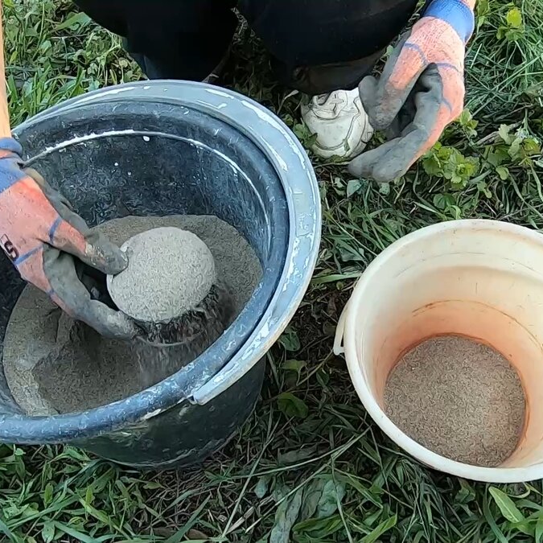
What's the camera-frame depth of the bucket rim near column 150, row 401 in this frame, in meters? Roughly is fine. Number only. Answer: 0.72
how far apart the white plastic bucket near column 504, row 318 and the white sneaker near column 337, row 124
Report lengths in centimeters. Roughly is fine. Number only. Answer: 30
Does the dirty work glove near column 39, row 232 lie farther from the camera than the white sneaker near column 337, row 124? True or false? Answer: False
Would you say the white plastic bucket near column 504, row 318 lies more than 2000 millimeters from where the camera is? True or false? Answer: False
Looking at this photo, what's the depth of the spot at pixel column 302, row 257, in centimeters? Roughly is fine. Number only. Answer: 76
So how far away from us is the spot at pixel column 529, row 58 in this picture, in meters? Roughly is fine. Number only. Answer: 1.18
